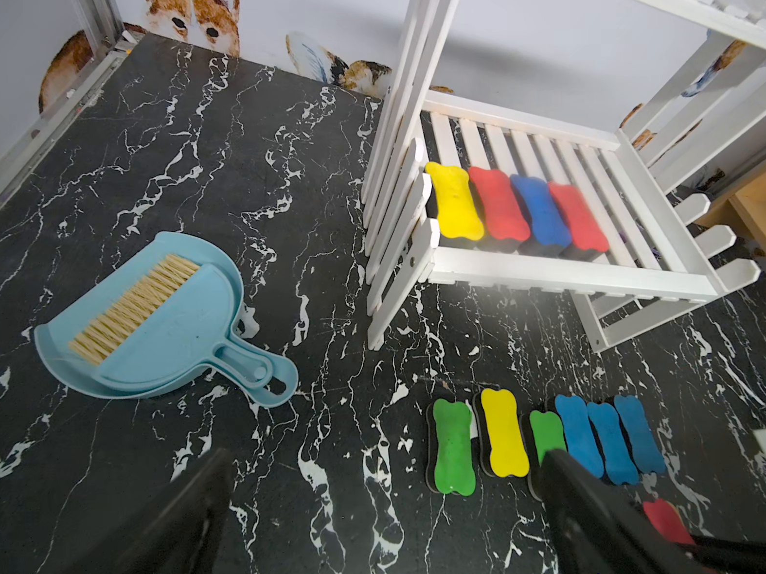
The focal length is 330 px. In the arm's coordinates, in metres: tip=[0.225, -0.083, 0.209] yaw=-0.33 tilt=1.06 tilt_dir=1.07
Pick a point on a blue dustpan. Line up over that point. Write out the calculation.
Blue dustpan: at (186, 340)
Going straight down, the gripper lands at: (318, 491)
Error right in the image ≈ -0.121 m
Error up in the image ≈ 0.100 m
Image right, in the arm's axes = (cos(yaw), sin(yaw)) = (cos(-0.33), sin(-0.33)) = (0.946, -0.324)
Image up, in the arm's axes = (-sin(yaw), cos(yaw)) = (0.324, 0.946)
Move = error right * image right + error up * image up = -0.121 * (0.946, -0.324) + 0.100 * (0.324, 0.946) = (-0.082, 0.134) m
Target = tip + move = (0.225, -0.083) + (-0.082, 0.134) = (0.143, 0.051) m
Distance to move = sqrt((-0.082)^2 + 0.134^2) = 0.157 m
Lined up before moving (within 0.02 m)? 0.157 >= 0.02, so no
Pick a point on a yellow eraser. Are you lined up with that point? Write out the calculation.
Yellow eraser: at (458, 219)
Going straight down, the gripper lands at: (318, 491)
Error right in the image ≈ 0.068 m
Error up in the image ≈ 0.152 m
Image right, in the arm's axes = (cos(yaw), sin(yaw)) = (cos(-0.33), sin(-0.33)) = (0.946, -0.324)
Image up, in the arm's axes = (-sin(yaw), cos(yaw)) = (0.324, 0.946)
Move = error right * image right + error up * image up = 0.068 * (0.946, -0.324) + 0.152 * (0.324, 0.946) = (0.114, 0.122) m
Target = tip + move = (0.225, -0.083) + (0.114, 0.122) = (0.339, 0.039) m
Distance to move = sqrt(0.114^2 + 0.122^2) = 0.167 m
Lined up (within 0.02 m)? 0.167 >= 0.02, so no
